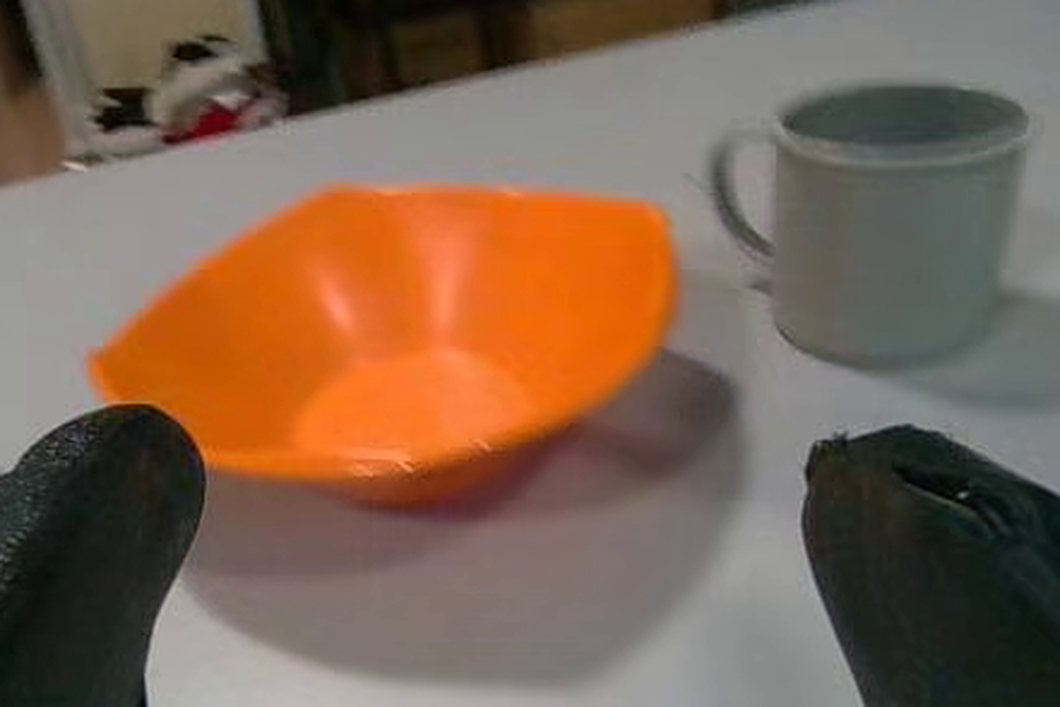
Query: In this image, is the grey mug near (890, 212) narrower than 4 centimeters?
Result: No
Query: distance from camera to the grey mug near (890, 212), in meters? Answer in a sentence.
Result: Measured from the camera, the grey mug near (890, 212) is 0.318 meters away.
